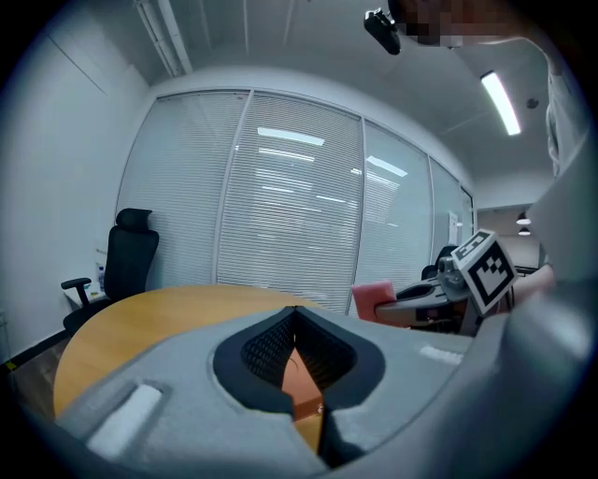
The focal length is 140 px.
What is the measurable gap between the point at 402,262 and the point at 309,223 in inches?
42.38

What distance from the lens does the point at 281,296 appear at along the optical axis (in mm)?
798

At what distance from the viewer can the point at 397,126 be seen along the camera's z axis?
4.281ft

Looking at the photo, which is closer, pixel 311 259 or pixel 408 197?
pixel 311 259

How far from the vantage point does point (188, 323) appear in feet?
1.24

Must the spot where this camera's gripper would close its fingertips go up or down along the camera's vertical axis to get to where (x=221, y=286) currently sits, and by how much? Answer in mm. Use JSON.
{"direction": "down", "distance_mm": 251}

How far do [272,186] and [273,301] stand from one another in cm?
78.2

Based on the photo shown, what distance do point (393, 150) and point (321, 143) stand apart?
2.983ft

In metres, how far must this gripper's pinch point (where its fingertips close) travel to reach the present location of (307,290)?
1.02

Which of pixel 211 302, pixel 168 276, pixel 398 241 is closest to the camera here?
pixel 211 302

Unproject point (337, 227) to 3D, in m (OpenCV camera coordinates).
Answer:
(0.321, -0.079, 1.111)

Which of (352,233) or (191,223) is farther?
(352,233)

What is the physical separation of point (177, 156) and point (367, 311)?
1.50 meters

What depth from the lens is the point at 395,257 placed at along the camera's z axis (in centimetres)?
123.9

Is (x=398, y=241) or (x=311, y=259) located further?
(x=398, y=241)

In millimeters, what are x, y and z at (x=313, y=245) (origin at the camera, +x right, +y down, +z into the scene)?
(119, 61, 1071)

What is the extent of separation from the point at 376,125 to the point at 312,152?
95.0 centimetres

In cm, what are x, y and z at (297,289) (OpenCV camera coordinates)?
(-0.3, 40.0, 104.7)

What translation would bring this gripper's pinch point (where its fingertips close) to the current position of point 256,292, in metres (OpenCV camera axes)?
(-0.258, 0.277, 0.692)

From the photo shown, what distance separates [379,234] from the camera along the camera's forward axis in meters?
1.19

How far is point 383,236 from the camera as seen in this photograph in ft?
3.95

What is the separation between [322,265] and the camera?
42.80 inches

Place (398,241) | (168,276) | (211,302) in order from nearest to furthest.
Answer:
(211,302) → (168,276) → (398,241)

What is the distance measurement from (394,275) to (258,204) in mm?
1433

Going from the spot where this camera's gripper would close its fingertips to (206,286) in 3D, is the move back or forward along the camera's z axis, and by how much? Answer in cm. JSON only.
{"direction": "forward", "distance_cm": 61.7}

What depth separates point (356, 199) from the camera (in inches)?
45.19

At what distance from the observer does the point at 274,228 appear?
101.2 cm
